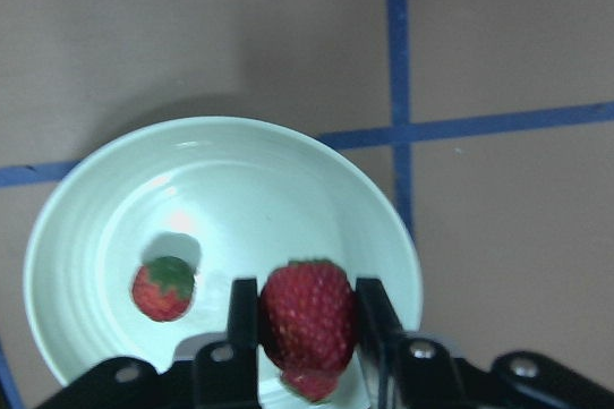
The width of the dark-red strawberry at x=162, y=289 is 1.1 inches.
